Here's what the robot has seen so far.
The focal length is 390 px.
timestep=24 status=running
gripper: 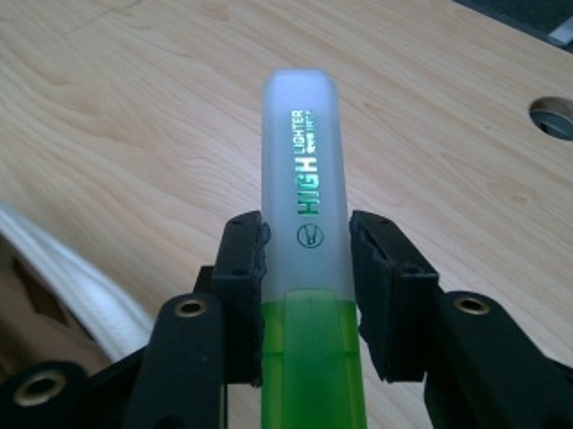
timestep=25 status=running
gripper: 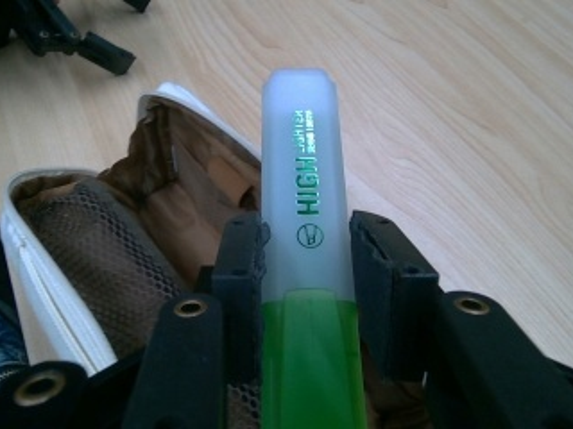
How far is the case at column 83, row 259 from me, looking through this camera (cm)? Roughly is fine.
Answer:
19
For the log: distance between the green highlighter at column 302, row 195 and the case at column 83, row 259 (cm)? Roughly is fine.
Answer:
14
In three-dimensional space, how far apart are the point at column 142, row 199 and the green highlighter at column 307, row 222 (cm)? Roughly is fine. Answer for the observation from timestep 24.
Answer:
21
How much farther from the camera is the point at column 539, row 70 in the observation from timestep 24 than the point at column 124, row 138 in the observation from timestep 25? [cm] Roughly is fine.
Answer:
5
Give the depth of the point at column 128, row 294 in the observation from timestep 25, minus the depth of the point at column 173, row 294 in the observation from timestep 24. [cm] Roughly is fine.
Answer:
-6
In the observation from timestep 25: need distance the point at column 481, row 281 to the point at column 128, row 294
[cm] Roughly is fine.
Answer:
21
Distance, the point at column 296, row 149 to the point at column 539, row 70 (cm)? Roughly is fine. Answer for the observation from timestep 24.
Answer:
35
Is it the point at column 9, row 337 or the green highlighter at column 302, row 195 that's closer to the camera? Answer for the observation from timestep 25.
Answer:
green highlighter at column 302, row 195
